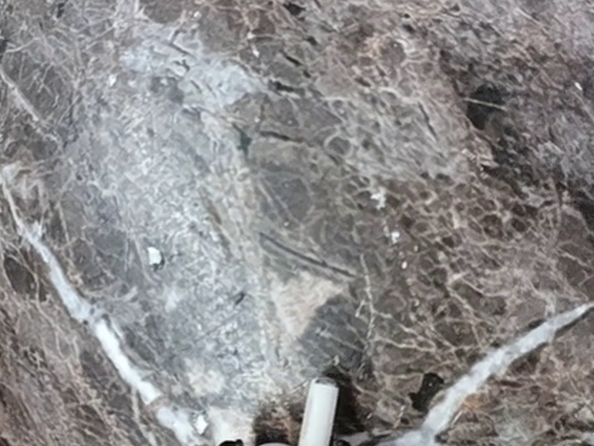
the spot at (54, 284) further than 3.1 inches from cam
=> yes
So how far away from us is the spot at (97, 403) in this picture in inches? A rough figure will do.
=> 4 inches
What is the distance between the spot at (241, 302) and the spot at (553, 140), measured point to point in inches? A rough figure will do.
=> 3 inches
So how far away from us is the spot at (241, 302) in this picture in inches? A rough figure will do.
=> 4 inches
